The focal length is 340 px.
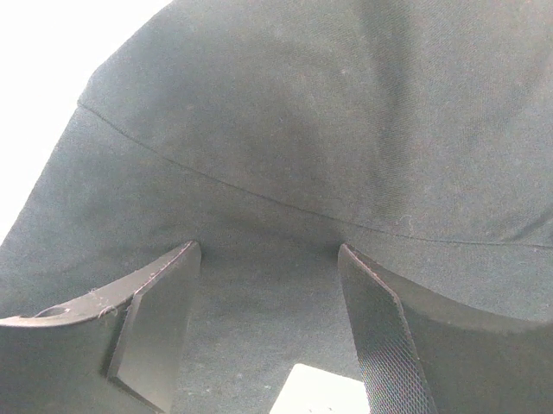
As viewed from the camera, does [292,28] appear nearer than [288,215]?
Yes

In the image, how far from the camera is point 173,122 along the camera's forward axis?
0.13 m

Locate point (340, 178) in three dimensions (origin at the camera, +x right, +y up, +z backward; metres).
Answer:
(0.029, 0.013, -0.141)

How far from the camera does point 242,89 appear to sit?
12.9 cm

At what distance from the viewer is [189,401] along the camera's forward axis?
0.18 meters

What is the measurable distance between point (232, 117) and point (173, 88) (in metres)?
0.03

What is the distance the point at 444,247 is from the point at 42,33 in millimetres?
185

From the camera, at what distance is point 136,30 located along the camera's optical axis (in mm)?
122

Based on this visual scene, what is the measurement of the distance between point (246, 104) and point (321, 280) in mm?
84

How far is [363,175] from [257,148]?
0.05m

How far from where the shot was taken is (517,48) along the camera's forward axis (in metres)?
0.12

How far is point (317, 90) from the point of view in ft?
0.43

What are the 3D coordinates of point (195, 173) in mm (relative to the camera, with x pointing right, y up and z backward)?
(-30, 15, -137)

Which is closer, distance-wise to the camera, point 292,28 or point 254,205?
point 292,28

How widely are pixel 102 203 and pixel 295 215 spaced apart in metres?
0.08

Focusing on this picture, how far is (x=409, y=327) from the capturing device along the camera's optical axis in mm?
76

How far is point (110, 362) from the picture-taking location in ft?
0.25

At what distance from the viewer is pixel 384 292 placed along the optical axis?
0.09 meters

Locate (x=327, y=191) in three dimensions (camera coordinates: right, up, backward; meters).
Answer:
(0.024, 0.008, -0.142)

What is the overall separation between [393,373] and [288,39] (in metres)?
0.11
